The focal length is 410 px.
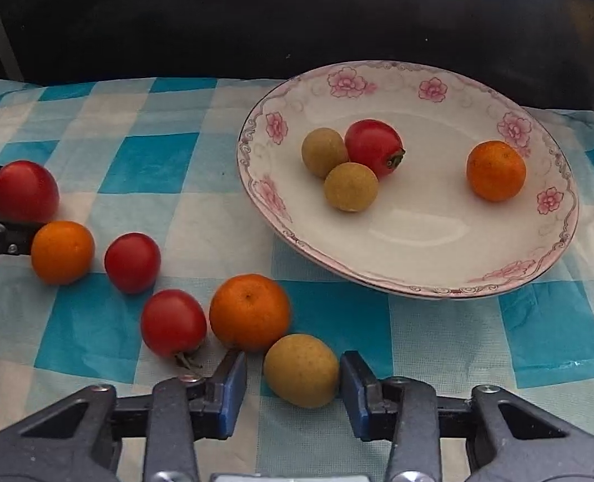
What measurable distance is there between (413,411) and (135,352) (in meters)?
0.134

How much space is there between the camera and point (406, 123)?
25.2cm

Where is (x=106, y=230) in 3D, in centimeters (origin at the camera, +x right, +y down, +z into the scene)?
(-10.7, -0.7, 21.5)

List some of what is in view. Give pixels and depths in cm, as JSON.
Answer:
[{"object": "tan longan", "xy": [301, 370], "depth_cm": 14.6}, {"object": "plate", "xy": [404, 262], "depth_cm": 19.0}]

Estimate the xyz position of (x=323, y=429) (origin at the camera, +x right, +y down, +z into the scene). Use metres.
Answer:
(0.011, 0.074, 0.151)

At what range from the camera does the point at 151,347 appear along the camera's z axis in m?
0.161

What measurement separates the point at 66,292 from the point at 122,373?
0.059m

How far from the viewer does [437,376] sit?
0.162 m

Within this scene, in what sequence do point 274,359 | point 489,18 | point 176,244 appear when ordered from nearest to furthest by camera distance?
point 274,359, point 176,244, point 489,18

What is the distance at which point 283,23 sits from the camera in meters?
0.275

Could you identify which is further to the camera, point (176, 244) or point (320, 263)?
point (176, 244)

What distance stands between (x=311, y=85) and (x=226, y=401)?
0.205 meters

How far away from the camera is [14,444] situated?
5.5 cm

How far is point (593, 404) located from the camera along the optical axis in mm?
143

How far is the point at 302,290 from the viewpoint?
19.1cm

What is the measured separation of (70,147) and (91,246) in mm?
115

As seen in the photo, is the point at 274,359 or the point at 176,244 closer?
the point at 274,359

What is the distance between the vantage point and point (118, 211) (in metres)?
0.223
